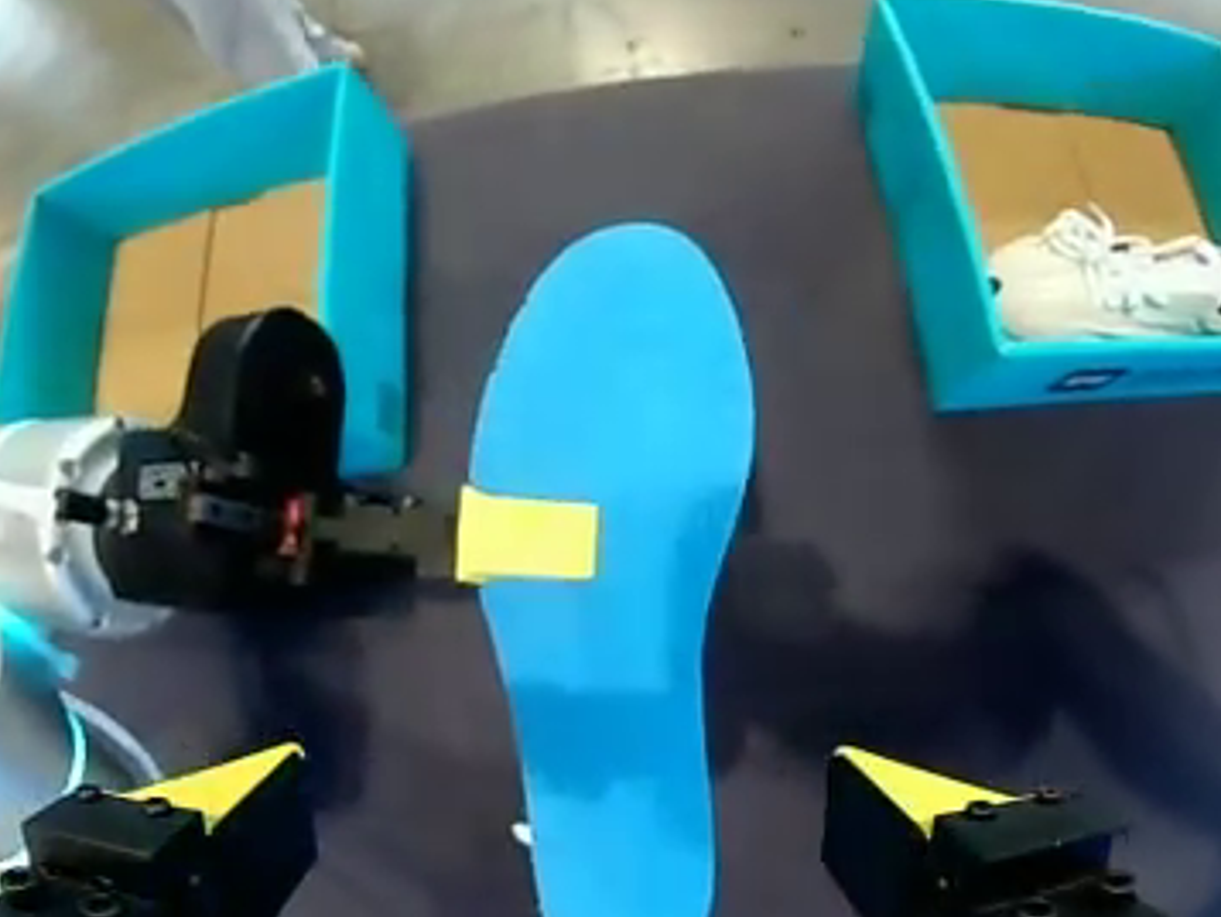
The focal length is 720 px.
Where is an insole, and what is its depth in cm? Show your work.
Position in the image: (610, 446)
Endpoints: (477, 587), (709, 607)
Size in the image = √((709 − 477)² + (607 − 587)²) = 233 px
Actual size ≈ 7.0 cm
Distance from the camera = focal length × actual size / size in the image = 720 × 7.0 / 233 = 21.6 cm
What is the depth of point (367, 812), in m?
0.528
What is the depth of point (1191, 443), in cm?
44.9
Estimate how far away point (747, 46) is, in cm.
141.5
